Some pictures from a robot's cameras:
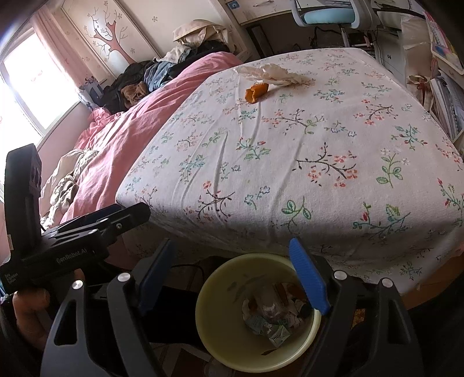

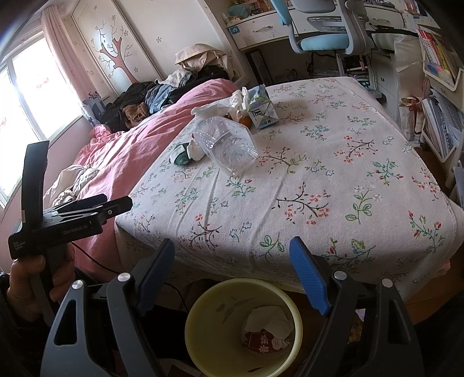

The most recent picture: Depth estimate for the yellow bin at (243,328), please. Roughly 403 mm.
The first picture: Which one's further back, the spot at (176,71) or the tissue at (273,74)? The spot at (176,71) is more distant.
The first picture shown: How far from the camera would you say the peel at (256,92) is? It's 251 mm away.
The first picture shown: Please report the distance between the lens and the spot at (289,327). It's about 321 mm away.
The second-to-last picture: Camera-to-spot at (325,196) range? Somewhere near 117 mm.
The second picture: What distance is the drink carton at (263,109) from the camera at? 271 mm.
